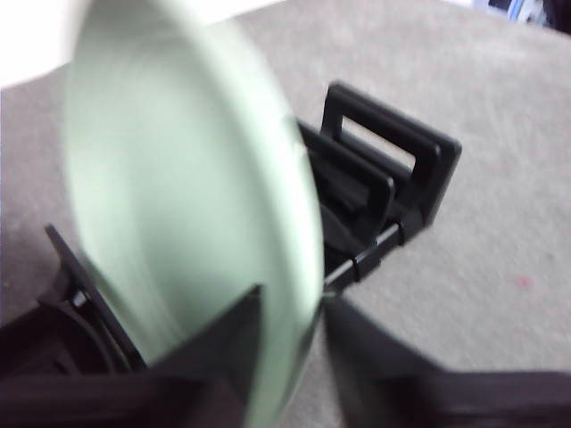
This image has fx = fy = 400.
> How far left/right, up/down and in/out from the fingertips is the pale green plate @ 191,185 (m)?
Seen from the gripper's frame, the fingertips reach the pale green plate @ 191,185 by moving 0.038 meters left, 0.028 meters up and 0.034 meters forward.
